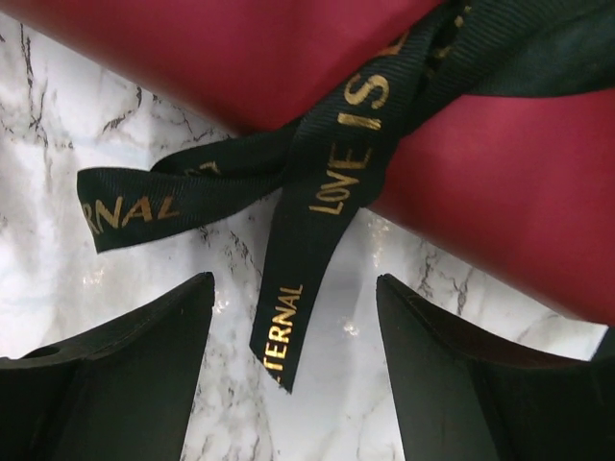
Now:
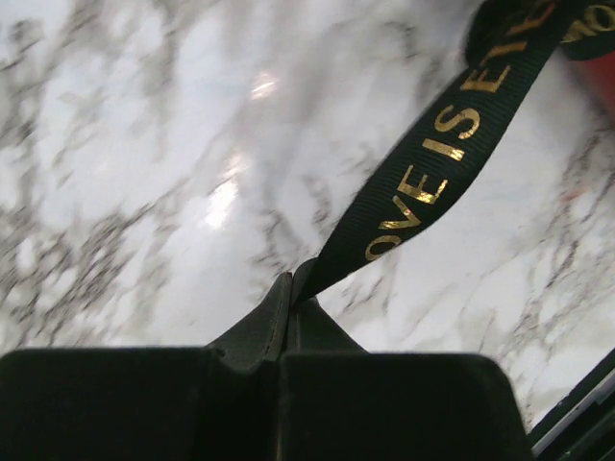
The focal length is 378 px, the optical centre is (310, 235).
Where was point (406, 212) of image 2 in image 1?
moved
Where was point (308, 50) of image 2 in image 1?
hidden
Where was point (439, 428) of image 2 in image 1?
on the gripper
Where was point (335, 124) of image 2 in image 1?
hidden
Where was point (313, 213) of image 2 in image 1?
hidden
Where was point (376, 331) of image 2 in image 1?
out of view
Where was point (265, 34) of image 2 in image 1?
[58, 245]
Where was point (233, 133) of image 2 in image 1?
[58, 336]
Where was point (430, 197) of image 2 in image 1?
moved
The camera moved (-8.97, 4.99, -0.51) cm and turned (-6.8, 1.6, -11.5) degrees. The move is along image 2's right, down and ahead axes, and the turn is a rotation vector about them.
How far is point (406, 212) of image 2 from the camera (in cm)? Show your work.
Match in image 1: it moved, so can't triangulate
Depth by eye ≈ 8.8 cm
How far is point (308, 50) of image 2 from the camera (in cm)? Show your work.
Match in image 1: hidden, so can't triangulate
Depth by eye ≈ 16.2 cm
